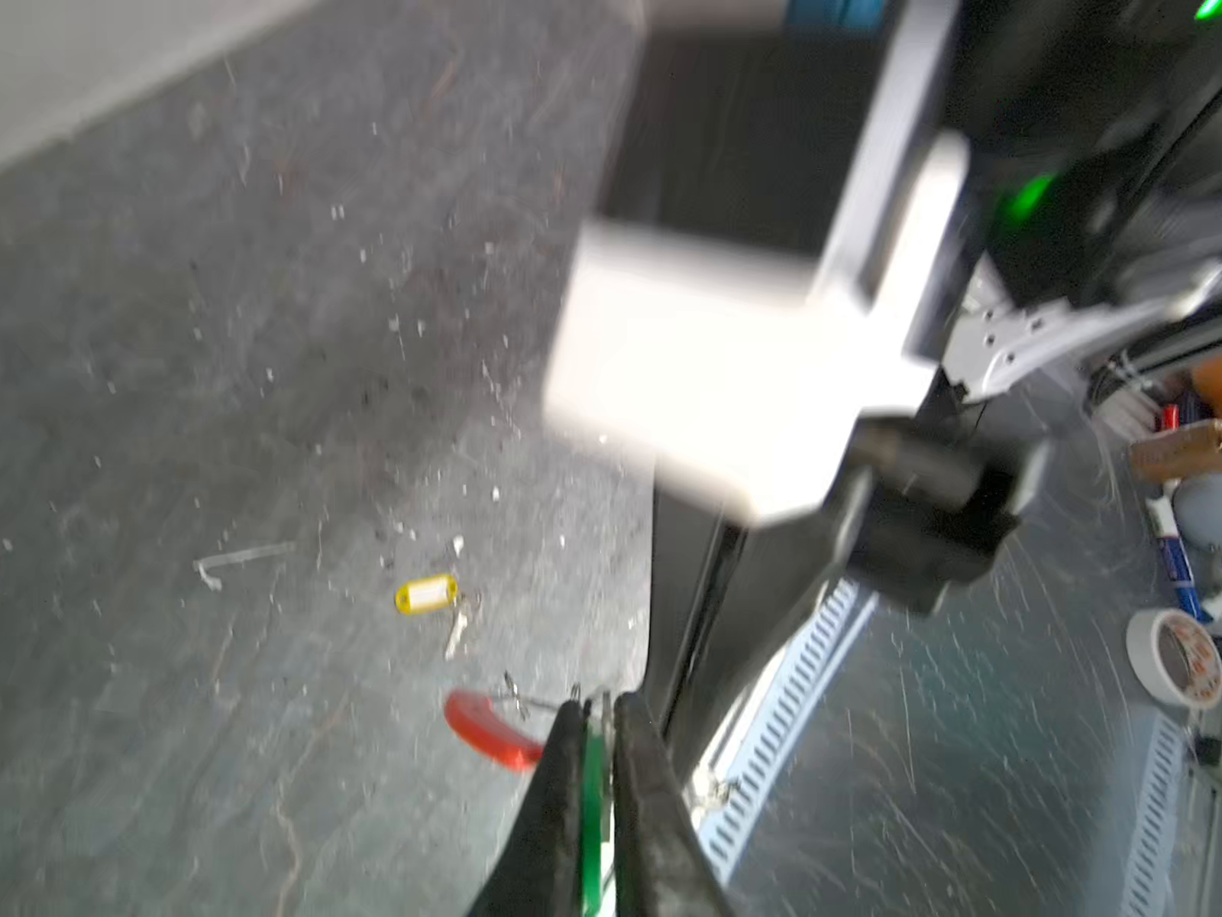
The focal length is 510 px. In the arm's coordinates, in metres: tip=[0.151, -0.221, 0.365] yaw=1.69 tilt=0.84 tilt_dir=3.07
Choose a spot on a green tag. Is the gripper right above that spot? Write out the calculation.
Green tag: pixel (593, 793)
Where the gripper would land: (597, 731)
Gap right in the picture ≈ -0.005 m
Gap up in the picture ≈ -0.004 m
Picture right, in the arm's axes = (cos(yaw), sin(yaw)) = (cos(1.69), sin(1.69)) = (-0.119, 0.993)
Picture up, in the arm's axes = (-sin(yaw), cos(yaw)) = (-0.993, -0.119)
Move = gap right · picture right + gap up · picture up = -0.005 · (-0.119, 0.993) + (-0.004) · (-0.993, -0.119) = (0.005, -0.004) m
New position = tip + move = (0.151, -0.221) + (0.005, -0.004) = (0.156, -0.225) m
Length of the move = √(0.005² + (-0.004)²) = 0.006 m
Lined up (within 0.02 m)? 0.006 < 0.02, so yes
